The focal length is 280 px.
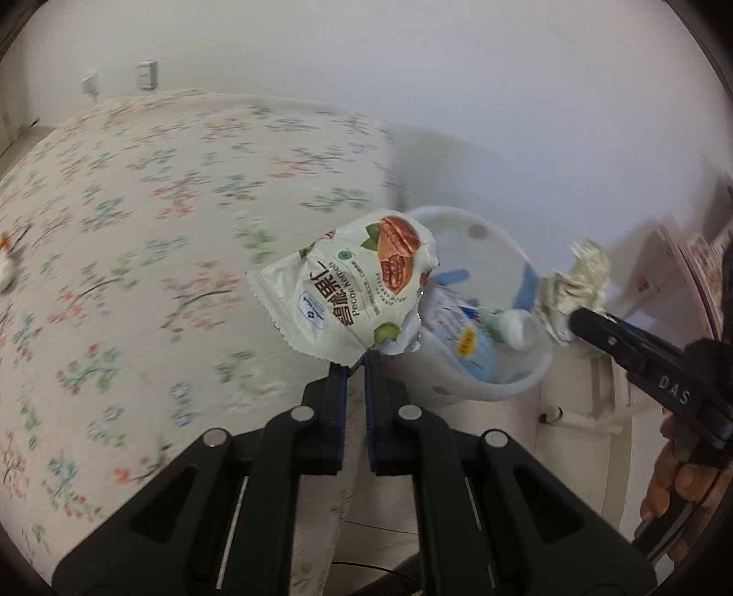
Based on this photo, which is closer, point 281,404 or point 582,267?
point 281,404

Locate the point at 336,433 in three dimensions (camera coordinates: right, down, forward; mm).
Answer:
(-5, 42, 75)

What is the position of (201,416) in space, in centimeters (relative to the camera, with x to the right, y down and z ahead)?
(-7.5, 6.2, 11.2)

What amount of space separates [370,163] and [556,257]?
0.53 meters

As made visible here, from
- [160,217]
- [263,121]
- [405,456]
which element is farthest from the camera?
[263,121]

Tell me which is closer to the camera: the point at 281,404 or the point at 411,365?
the point at 281,404

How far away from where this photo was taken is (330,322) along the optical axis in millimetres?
104

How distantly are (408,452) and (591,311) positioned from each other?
154 mm

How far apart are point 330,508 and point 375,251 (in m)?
0.14

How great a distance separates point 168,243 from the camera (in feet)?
0.54

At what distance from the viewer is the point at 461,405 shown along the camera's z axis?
47.1 centimetres

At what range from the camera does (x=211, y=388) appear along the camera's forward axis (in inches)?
4.79

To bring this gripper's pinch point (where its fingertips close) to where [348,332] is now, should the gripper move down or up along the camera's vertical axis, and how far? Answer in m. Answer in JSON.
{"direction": "up", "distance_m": 0.018}

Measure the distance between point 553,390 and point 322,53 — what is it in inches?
34.38

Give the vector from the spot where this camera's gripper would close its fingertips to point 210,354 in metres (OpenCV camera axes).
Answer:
(-0.076, 0.000, 0.001)

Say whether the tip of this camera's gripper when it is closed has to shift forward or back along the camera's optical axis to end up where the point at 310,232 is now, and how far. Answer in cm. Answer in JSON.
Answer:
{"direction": "forward", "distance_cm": 6.0}

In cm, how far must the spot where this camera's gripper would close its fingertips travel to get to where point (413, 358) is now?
6.0

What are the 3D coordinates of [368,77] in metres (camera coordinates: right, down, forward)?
(0.024, -0.366, 0.390)

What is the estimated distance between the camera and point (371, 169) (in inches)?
9.90

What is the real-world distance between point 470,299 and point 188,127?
404mm

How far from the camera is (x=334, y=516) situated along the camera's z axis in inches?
5.03

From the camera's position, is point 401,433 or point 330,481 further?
point 330,481

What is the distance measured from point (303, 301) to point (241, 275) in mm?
77

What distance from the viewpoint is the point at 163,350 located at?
0.412ft

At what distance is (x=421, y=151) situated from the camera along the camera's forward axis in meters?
0.47

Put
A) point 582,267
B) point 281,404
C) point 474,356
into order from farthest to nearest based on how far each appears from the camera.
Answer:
point 474,356, point 582,267, point 281,404

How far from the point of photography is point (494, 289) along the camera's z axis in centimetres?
30.3
